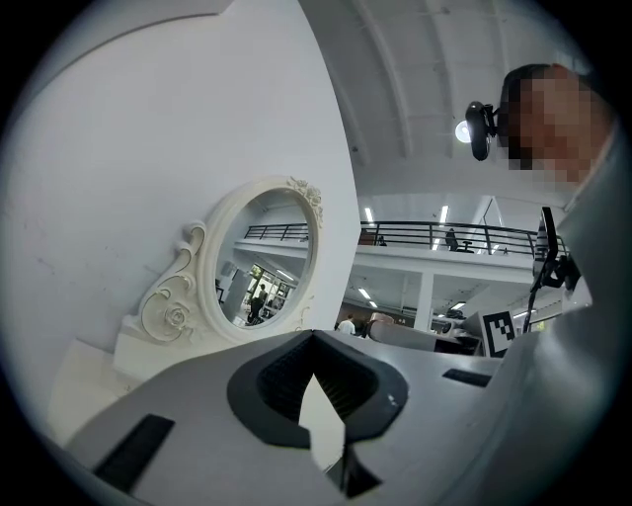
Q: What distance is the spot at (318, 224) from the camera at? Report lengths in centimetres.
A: 73.2 cm
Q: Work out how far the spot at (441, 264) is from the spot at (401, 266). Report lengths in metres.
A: 0.833 m
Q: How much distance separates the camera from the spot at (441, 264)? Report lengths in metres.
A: 2.441 m
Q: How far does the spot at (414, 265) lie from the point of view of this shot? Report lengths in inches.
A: 106.1 in
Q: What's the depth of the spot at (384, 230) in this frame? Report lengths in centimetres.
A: 359.2 cm
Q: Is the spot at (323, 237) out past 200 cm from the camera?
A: no
